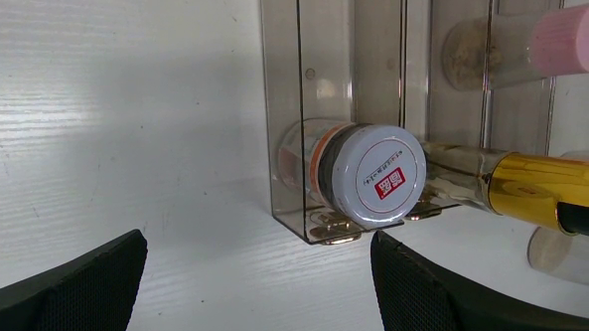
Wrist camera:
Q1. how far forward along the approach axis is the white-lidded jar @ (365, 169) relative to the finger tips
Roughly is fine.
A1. 7 cm.

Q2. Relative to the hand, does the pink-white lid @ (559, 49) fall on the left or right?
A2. Right.

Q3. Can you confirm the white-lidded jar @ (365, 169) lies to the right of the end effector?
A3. Yes.

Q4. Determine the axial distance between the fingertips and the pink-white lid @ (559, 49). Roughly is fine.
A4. 17 cm.

